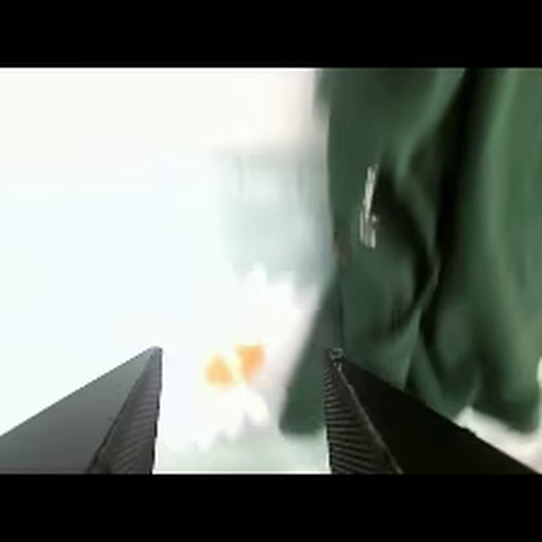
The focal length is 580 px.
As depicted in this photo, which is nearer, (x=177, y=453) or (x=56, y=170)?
(x=56, y=170)

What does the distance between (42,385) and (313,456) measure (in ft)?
0.704

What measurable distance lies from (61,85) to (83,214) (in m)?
0.051

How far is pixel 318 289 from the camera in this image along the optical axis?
1.083 feet

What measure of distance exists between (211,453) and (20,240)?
18.7 centimetres

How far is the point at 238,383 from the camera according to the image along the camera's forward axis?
1.102ft

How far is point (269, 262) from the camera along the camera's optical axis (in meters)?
0.303

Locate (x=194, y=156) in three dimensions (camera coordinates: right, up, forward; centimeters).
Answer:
(-2.5, 5.4, 25.2)

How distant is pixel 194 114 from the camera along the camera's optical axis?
24.2cm

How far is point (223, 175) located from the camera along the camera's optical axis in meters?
0.264

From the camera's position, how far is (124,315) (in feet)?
0.896

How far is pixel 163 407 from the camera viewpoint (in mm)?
315

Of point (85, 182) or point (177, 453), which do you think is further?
point (177, 453)

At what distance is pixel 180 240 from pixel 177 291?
27 mm

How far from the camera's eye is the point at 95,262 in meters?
0.252

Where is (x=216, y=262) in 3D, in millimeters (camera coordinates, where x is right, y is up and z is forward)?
(-18, 9, 285)

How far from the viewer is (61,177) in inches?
8.97

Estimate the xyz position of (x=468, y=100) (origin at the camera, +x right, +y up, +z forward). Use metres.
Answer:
(0.113, 0.095, 0.305)

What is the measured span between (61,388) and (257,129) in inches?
5.98

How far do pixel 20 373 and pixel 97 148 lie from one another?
0.353 feet
